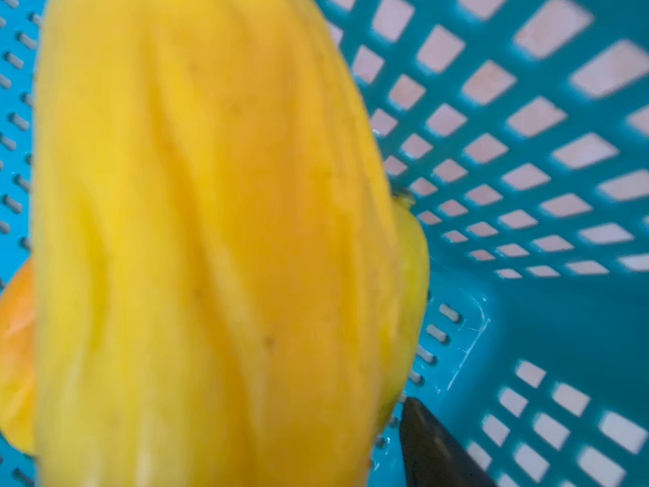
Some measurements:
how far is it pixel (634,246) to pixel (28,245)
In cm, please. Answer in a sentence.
The straight-line distance between pixel (634,246) and pixel (28,245) is 19.4 centimeters.
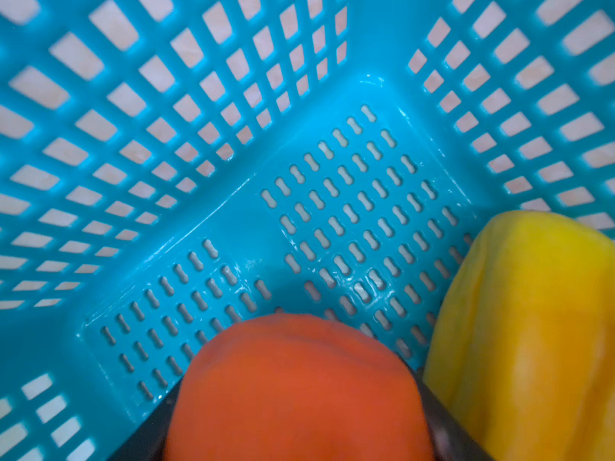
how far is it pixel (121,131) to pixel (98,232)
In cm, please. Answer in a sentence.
The straight-line distance between pixel (121,131) and pixel (98,232) is 4.5 centimeters.
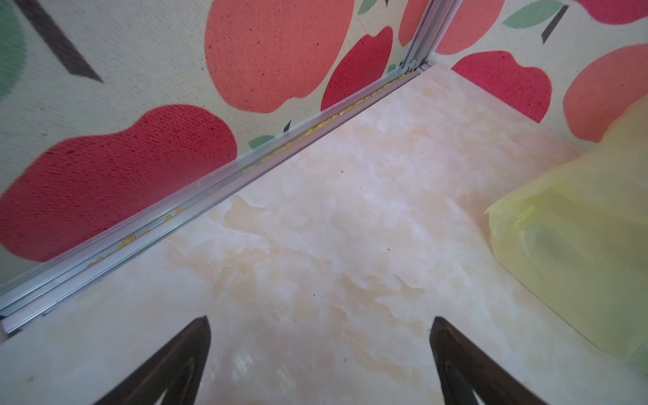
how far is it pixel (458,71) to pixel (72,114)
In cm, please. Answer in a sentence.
The straight-line distance between pixel (458,71) and pixel (72,114) is 57.4 centimeters.
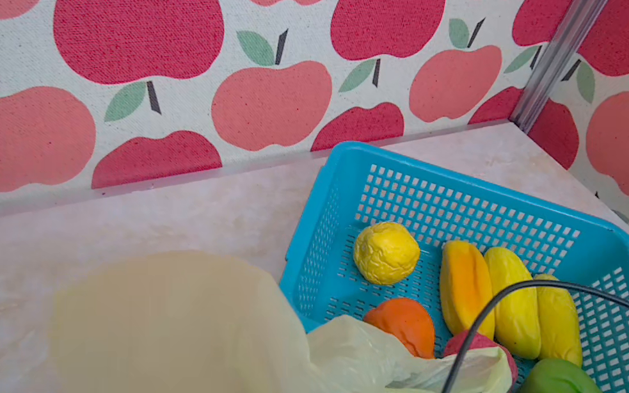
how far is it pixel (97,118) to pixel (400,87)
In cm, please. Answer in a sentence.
The straight-line distance between pixel (97,118) and pixel (400,87) is 46.3 centimeters.
